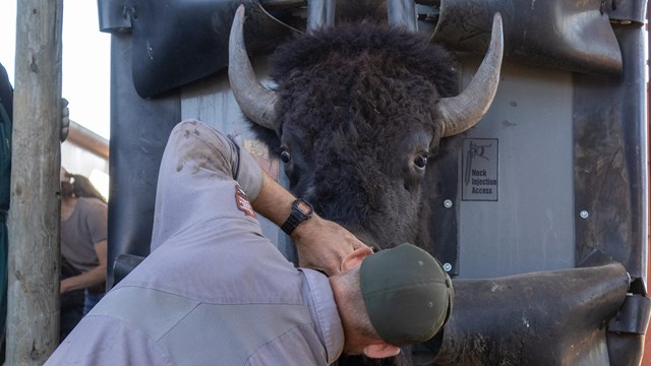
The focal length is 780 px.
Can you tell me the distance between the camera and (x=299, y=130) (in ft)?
11.4

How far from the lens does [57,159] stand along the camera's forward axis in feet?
13.2

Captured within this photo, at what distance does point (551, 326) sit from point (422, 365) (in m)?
0.59

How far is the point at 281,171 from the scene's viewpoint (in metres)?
4.28

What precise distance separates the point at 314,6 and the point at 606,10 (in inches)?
58.6

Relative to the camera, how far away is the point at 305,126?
345 centimetres

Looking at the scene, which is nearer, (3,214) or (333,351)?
(333,351)

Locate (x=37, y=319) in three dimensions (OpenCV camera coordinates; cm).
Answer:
(-144, 68, 388)

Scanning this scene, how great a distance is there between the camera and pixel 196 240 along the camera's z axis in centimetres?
211

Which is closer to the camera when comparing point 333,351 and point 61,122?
point 333,351

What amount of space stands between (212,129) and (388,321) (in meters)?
1.14

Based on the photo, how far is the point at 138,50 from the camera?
13.9ft

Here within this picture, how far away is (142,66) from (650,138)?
3339 millimetres

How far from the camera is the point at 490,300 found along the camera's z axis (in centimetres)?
336

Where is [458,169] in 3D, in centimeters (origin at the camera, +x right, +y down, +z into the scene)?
(69, -7, 402)

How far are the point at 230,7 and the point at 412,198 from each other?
1365 mm

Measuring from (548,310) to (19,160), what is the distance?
2656mm

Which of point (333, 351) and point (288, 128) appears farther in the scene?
point (288, 128)

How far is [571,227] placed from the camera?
4047mm

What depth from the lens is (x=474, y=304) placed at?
10.9ft

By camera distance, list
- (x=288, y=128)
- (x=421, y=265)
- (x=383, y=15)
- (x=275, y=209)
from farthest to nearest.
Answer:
(x=383, y=15) > (x=288, y=128) > (x=275, y=209) > (x=421, y=265)

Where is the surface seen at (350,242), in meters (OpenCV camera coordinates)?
(0.09, 0.21, 2.73)

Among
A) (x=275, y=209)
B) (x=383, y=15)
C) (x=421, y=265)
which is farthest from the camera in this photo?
(x=383, y=15)
